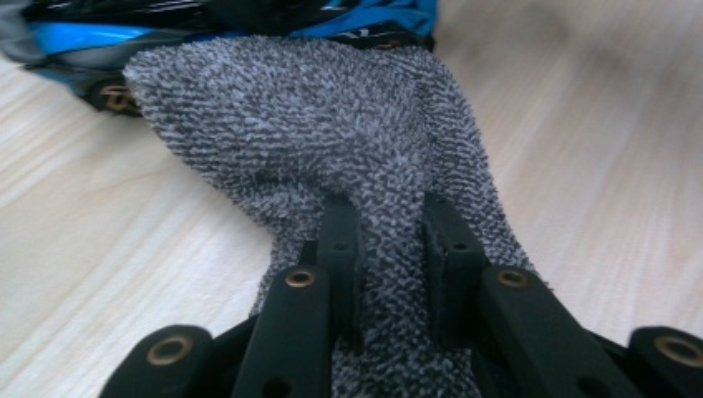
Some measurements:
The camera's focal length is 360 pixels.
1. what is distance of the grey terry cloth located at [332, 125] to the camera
84 mm.
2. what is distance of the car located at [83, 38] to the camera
107 mm.
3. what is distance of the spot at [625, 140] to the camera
154 mm.
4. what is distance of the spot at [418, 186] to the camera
89 mm.
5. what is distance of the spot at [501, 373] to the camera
62 mm.
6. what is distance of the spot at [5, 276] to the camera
109 mm.
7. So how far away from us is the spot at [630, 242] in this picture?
138 mm.
